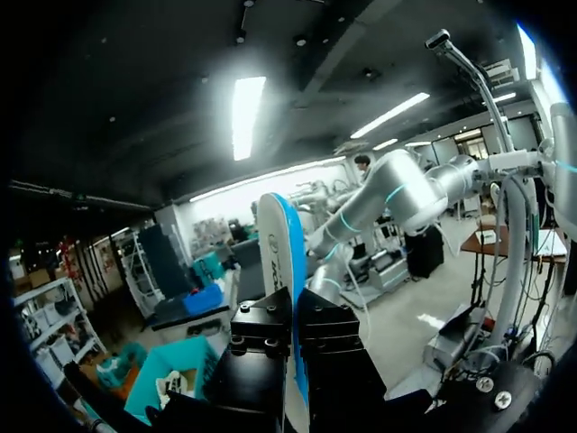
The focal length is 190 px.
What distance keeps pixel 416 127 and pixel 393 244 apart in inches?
179.44

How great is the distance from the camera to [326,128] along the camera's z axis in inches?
159.24

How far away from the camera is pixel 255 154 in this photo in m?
4.275

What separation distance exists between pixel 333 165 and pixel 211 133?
3.353m

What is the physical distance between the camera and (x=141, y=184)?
3208mm

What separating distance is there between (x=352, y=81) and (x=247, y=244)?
3.015 meters

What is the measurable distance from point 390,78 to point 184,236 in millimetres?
5665

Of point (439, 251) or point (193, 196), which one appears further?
point (193, 196)

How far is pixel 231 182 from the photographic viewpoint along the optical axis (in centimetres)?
436.0

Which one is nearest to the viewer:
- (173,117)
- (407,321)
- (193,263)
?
(407,321)

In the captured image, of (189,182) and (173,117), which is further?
(189,182)

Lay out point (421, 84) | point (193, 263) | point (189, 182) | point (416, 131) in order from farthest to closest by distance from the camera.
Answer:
point (416, 131) > point (189, 182) > point (421, 84) > point (193, 263)

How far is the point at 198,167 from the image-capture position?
399.4cm

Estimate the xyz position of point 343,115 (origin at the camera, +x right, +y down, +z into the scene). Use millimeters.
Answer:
(1060, -2270, 3559)

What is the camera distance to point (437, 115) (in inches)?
142.83

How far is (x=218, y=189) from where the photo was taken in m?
4.444

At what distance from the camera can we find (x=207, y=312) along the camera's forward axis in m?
1.221

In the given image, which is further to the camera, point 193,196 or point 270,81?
point 193,196

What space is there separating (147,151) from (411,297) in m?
4.339

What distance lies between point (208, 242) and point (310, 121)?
363.2cm

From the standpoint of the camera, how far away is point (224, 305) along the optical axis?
126.3cm

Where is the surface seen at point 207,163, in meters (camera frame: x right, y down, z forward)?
(-2.005, -1.348, 3.990)

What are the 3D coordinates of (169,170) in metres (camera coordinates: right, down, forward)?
(-2.749, -1.122, 3.483)
